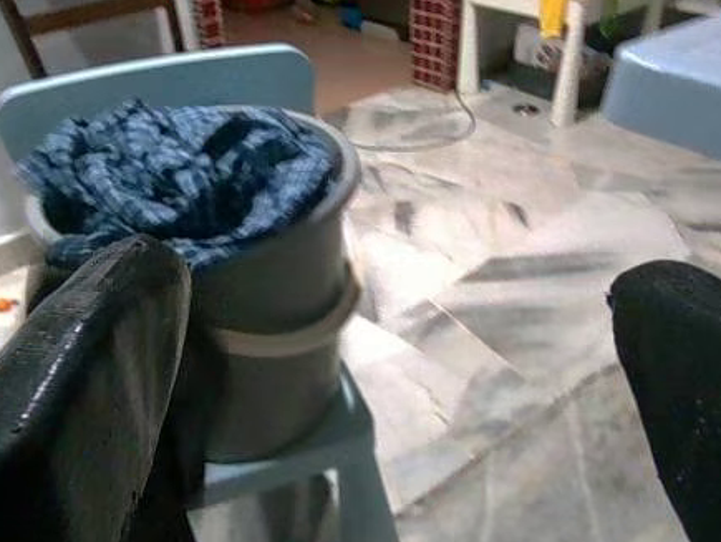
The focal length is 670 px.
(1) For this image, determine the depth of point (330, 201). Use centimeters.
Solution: Approx. 58.7 cm
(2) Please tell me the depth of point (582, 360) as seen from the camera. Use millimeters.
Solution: Approx. 1247 mm
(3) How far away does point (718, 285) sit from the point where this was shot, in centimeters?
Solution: Approx. 8.6 cm
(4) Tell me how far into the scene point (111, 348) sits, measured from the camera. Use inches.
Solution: Approx. 2.9 in
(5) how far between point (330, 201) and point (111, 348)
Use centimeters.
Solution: Approx. 51.8 cm
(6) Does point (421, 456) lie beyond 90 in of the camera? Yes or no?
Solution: No
